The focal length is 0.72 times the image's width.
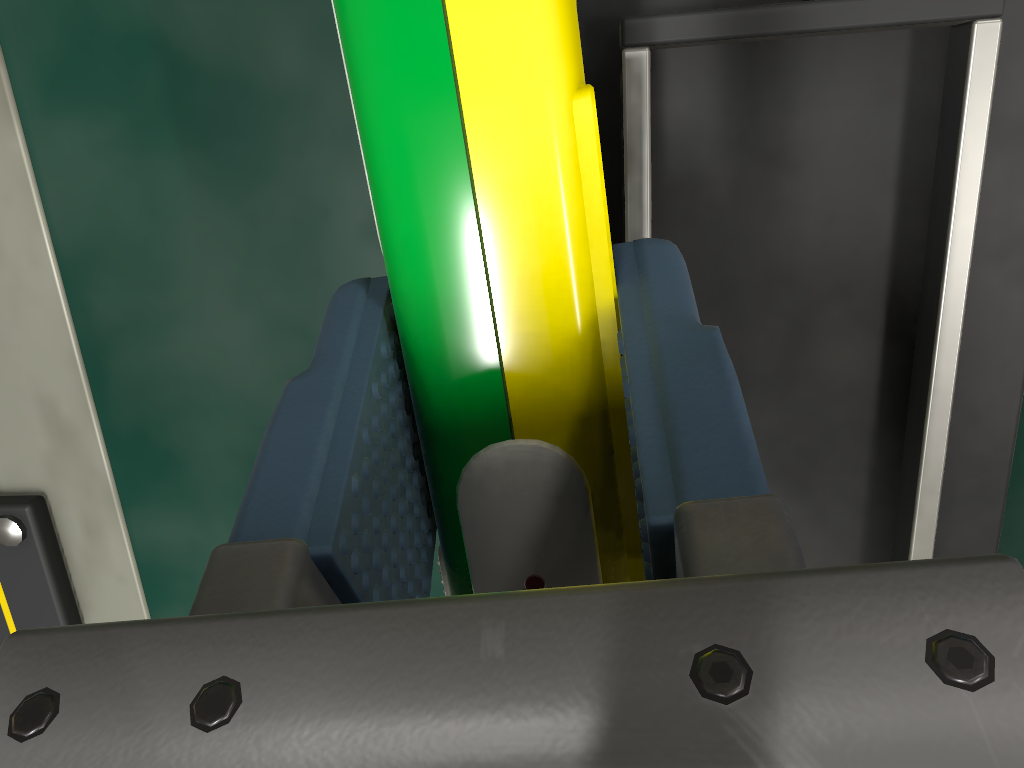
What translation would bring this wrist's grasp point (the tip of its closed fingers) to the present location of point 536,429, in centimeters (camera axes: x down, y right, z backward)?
(1.3, 0.2, 2.1)

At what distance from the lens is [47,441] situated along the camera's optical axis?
0.738 feet

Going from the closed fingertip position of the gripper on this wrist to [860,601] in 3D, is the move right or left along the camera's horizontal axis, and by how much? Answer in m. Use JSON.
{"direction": "right", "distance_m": 0.027}

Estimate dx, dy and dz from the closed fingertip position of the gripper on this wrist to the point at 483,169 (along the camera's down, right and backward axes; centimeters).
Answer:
(-2.2, -0.5, 3.1)

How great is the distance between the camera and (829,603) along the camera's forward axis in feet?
0.203

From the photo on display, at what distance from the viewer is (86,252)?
8.04 inches

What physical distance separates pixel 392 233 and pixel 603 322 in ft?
0.106

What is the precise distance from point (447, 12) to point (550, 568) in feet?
0.260

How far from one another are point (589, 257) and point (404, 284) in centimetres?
2.7

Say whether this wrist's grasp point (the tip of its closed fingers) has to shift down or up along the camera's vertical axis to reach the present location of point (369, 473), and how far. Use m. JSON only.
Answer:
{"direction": "down", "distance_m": 0.018}

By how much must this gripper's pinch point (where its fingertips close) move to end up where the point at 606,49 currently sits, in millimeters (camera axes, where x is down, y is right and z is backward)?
(-68, 20, -37)

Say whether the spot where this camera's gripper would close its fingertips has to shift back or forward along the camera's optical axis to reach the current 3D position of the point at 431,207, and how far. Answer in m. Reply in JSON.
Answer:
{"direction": "back", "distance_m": 0.029}

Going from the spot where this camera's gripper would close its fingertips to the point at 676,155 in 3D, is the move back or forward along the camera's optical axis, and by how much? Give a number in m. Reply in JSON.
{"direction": "forward", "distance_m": 0.043}

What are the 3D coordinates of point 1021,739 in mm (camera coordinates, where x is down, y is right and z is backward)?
(25, 36, -53)

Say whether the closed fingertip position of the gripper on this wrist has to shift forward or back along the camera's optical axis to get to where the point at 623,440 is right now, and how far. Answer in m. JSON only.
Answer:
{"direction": "back", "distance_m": 0.019}

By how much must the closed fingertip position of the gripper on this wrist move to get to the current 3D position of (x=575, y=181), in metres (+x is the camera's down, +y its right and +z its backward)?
(-0.021, 0.007, 0.030)

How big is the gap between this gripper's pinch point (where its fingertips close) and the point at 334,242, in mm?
87

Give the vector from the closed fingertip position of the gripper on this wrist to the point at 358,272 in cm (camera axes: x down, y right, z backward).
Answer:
(-2.3, -4.2, -6.8)

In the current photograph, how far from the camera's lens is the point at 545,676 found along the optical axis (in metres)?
0.062

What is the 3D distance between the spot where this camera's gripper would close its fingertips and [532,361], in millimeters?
24
